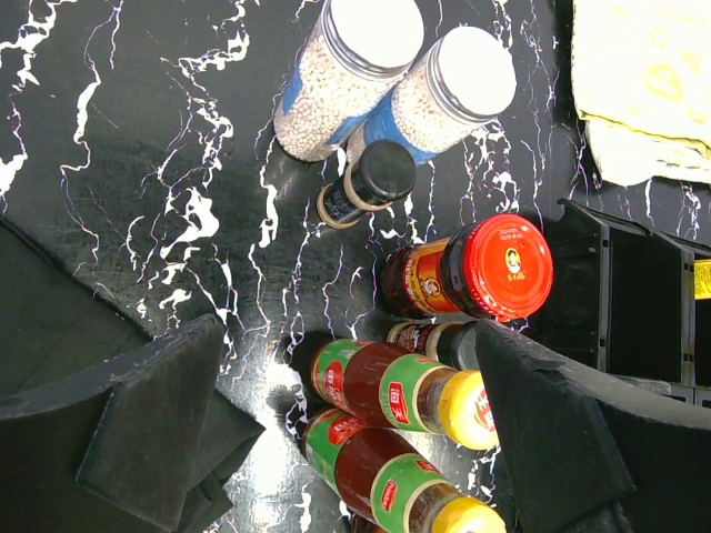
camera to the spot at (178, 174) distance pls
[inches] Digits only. 13.0
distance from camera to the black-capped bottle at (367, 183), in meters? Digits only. 0.275
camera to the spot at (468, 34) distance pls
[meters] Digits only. 0.259
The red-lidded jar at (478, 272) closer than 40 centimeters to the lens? yes
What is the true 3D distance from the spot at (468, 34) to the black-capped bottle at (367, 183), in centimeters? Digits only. 10.7
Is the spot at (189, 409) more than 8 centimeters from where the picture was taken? yes
